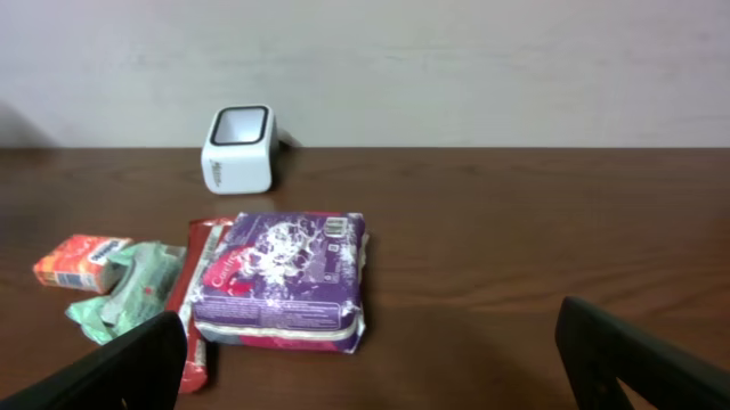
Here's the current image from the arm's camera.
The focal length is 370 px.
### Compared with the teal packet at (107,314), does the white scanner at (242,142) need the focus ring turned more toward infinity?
Yes

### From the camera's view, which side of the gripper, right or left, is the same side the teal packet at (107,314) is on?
Left

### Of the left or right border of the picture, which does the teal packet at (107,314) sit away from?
Right

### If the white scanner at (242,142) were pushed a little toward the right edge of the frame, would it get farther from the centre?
No

